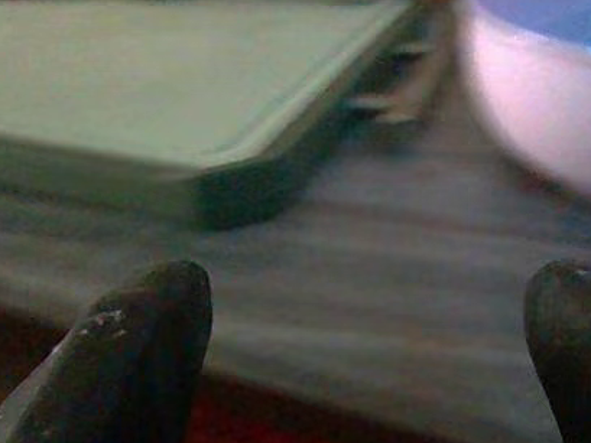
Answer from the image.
**Depth estimate for pixel (304, 224), please.**
20.9 cm.

**Report the point-to-point distance between pixel (536, 241) and pixel (454, 237).**
2.8 cm.

**need distance pixel (146, 313) to pixel (340, 222)**
13.8 cm.

**Estimate depth: pixel (454, 237).**
19.9 cm.

**Pixel (340, 222) is how far from the camera?**
20.8 cm.

**What is the true 3D distance from pixel (304, 224) to pixel (124, 354)?**
14.3 cm.

